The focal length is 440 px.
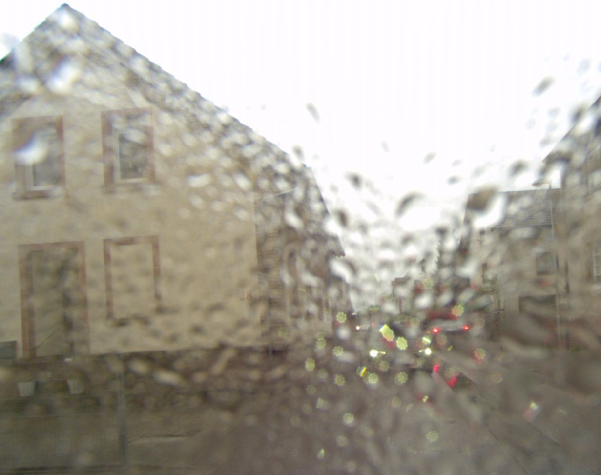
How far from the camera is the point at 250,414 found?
26.6 feet

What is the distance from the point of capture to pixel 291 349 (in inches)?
418

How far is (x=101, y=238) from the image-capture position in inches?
466

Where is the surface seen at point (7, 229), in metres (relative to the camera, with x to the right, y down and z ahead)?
(-6.92, -0.07, 11.80)

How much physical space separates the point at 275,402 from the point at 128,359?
3680mm

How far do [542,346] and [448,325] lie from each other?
446 centimetres

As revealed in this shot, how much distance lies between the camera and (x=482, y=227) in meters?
29.9

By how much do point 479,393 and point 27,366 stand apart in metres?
10.5

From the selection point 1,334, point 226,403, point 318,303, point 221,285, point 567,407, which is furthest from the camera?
point 318,303

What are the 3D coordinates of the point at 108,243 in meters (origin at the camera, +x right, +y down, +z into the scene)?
(-4.46, 0.22, 11.28)

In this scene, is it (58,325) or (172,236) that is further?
(58,325)

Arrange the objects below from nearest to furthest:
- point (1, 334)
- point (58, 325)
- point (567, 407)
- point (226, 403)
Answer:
point (567, 407) → point (226, 403) → point (1, 334) → point (58, 325)

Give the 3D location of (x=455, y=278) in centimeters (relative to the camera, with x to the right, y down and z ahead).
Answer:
(1221, 307, 3355)

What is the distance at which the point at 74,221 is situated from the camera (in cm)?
1153

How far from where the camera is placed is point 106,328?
1136cm

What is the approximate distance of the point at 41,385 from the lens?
36.6 feet

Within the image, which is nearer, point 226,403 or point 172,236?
point 226,403

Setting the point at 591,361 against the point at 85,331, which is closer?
the point at 85,331

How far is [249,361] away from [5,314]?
601 cm

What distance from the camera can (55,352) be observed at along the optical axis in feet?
39.4

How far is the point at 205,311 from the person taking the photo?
10.6 m

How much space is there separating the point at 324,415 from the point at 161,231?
6.00m

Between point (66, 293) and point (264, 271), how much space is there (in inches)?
231
